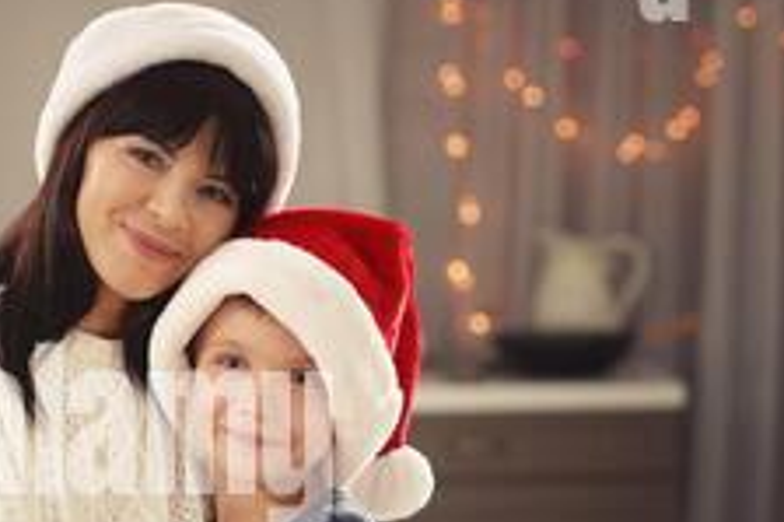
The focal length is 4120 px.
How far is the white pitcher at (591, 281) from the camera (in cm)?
793.2
